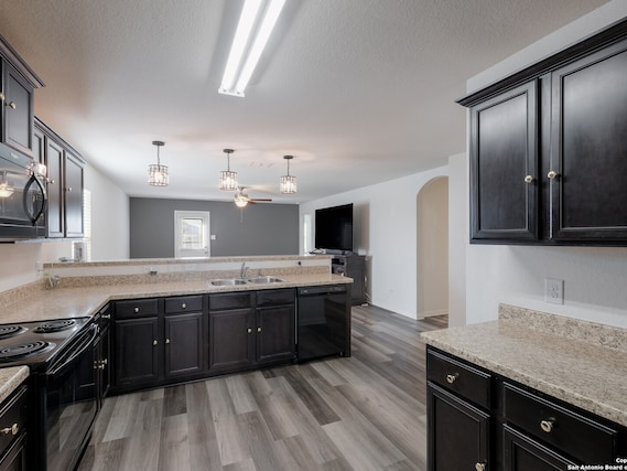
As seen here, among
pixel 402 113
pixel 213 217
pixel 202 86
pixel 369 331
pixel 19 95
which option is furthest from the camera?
pixel 213 217

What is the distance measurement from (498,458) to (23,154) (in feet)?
9.13

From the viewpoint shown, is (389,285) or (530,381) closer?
(530,381)

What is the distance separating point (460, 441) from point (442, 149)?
3.21 m

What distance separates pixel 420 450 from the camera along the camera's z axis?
2.08m

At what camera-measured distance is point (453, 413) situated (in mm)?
1502

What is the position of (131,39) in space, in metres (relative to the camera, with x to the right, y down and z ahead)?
(-0.97, -1.04, 1.65)

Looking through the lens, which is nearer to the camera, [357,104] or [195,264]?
[357,104]

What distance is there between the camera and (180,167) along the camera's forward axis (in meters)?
4.72

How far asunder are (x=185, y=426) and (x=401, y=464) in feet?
5.08

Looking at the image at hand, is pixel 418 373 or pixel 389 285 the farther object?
pixel 389 285

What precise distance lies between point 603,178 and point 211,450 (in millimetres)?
2606

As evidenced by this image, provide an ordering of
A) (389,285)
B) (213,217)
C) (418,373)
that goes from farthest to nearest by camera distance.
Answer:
(213,217), (389,285), (418,373)

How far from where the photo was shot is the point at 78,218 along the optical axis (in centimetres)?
312

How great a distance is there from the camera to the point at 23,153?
5.70 ft

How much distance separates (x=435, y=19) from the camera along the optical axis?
1546 millimetres

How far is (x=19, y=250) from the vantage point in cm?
254

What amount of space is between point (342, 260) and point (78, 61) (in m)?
5.39

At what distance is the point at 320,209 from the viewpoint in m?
8.14

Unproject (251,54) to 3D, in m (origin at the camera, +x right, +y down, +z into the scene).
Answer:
(-0.35, -1.02, 1.76)

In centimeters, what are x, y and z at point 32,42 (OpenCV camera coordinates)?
(-151, -104, 166)

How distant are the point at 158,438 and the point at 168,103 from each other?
2.47 m

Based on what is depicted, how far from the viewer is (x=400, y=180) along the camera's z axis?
223 inches
